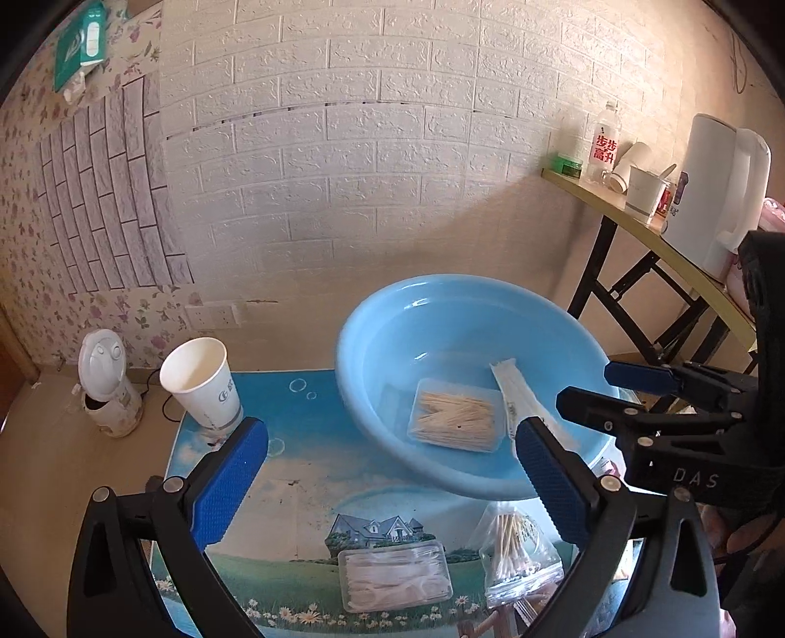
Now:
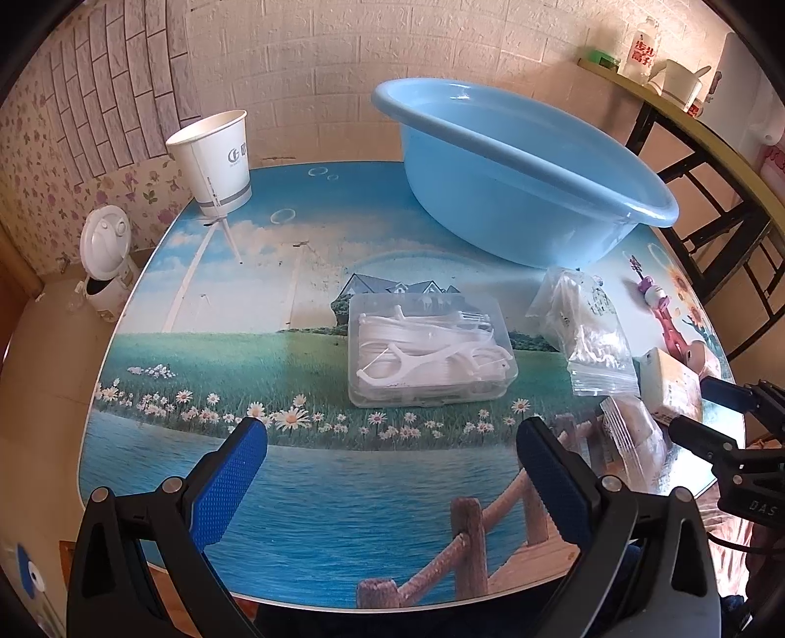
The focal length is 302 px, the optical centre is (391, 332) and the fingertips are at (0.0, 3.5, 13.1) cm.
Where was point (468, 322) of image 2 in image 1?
[422, 558]
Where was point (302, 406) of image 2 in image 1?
[315, 610]
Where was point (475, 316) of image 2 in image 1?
[430, 544]
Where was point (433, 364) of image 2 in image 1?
[396, 593]
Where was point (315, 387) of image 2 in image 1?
[322, 598]
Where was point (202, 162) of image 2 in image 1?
[198, 405]
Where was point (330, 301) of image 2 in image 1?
[323, 538]
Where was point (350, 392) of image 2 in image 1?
[344, 607]
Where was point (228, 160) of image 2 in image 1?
[219, 400]
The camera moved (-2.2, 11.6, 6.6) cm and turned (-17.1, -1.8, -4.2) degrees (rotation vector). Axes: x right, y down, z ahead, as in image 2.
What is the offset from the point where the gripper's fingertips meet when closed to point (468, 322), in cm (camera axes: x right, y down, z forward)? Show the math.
Same point in image 1: (422, 558)
Lens distortion: too large to triangulate
Depth ≈ 15.6 cm
Right of the camera = (x − centre x) × depth ÷ focal length = (468 − 391) × 15.6 ÷ 302 = 4.0 cm
Down from the camera = (y − centre y) × depth ÷ focal length = (322 − 332) × 15.6 ÷ 302 = -0.5 cm
From the fingertips = (right, down, depth) − fingertips = (4.0, -0.5, 15.6) − (0.0, 3.5, 13.1) = (4.0, -4.0, 2.5) cm
Would closing now pinch that exact spot? no
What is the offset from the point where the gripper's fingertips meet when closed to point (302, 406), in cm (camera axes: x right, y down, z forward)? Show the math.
Same point in image 1: (315, 610)
Lens distortion: too large to triangulate
Depth ≈ 14.1 cm
Right of the camera ≈ -4.4 cm
Down from the camera ≈ 3.6 cm
From the fingertips = (right, down, depth) − fingertips = (-4.4, 3.6, 14.1) − (0.0, 3.5, 13.1) = (-4.4, 0.1, 1.0) cm
Would closing now pinch that exact spot? maybe
